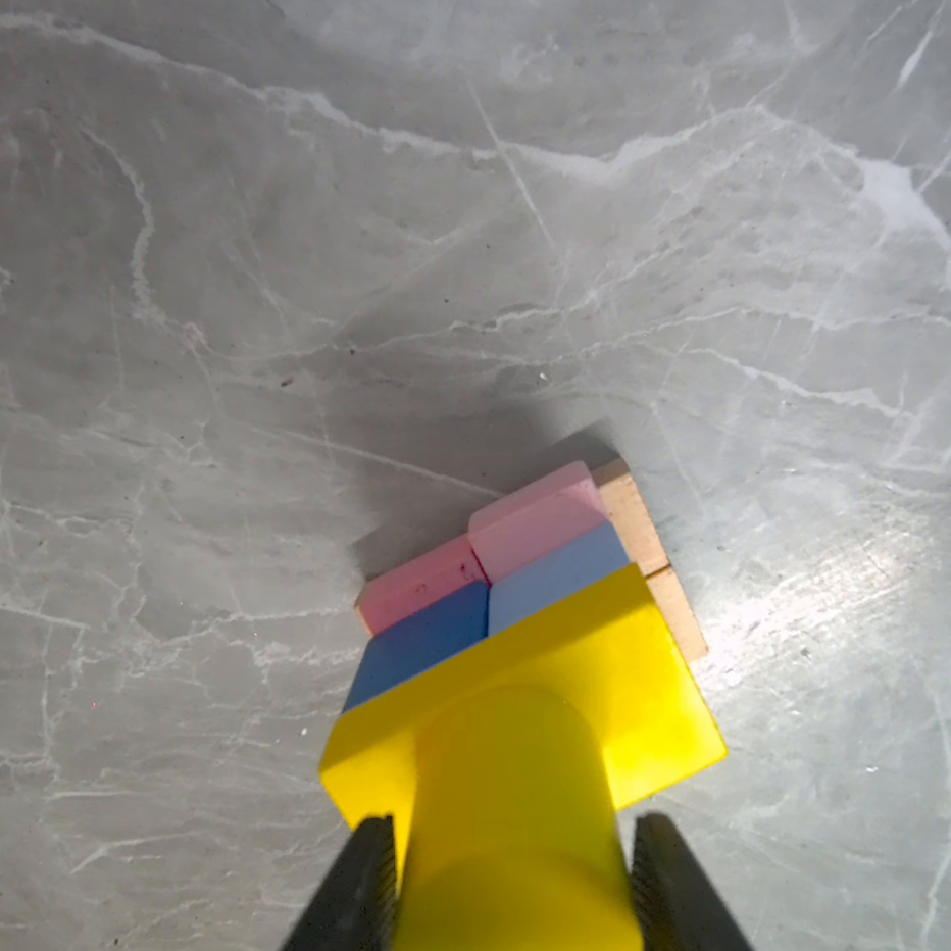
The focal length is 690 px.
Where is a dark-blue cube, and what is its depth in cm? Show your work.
Pixel: (418, 643)
Opposite edges: (356, 675), (488, 606)
Size in pixels = √((488 − 356)² + (675 − 606)²) = 149 px
Actual size ≈ 3.1 cm
Distance from the camera = focal length × actual size ÷ size in pixels = 690 × 3.1 ÷ 149 = 14.4 cm
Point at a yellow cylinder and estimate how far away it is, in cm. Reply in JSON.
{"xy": [515, 872], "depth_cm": 7.7}
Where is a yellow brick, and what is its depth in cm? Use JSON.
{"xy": [653, 682], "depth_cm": 10.7}
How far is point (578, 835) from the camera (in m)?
0.081
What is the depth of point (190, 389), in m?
0.171
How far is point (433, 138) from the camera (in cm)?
15.7
